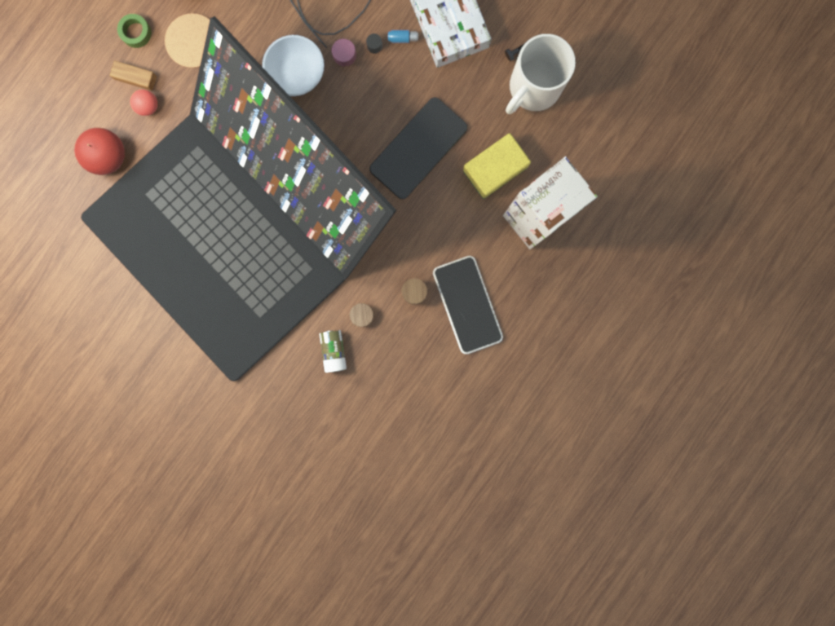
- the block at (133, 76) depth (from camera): 4.0 ft
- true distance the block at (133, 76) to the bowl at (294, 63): 0.8 ft
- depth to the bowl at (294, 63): 4.1 ft
